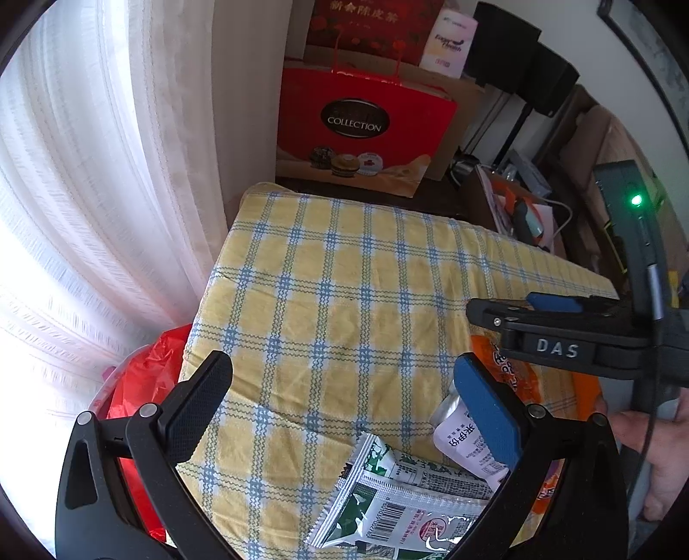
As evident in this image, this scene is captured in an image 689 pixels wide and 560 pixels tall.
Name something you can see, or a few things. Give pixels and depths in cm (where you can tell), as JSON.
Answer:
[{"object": "green-and-white packet", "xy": [401, 513]}, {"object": "white pouch", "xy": [463, 440], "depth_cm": 12.0}]

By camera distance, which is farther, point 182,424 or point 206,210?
point 206,210

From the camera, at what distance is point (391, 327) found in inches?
7.05

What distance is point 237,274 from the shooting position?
0.596 feet

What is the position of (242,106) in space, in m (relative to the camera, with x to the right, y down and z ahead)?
(-0.097, -0.168, 0.207)

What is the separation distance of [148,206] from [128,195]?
0.065 ft

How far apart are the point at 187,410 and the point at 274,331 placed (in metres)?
0.10

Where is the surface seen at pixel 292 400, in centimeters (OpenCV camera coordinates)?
(-2.9, 7.2, 14.2)

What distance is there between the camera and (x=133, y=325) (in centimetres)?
27.3

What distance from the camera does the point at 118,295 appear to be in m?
0.21

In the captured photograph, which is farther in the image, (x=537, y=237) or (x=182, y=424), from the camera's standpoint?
(x=537, y=237)

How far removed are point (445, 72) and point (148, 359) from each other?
27.32 inches

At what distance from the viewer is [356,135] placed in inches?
16.43

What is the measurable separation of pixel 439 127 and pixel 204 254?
1.376 feet

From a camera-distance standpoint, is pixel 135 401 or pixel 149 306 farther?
pixel 149 306

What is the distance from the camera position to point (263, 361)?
153 mm

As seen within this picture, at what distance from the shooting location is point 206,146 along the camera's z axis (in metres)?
0.15

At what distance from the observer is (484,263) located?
0.738ft
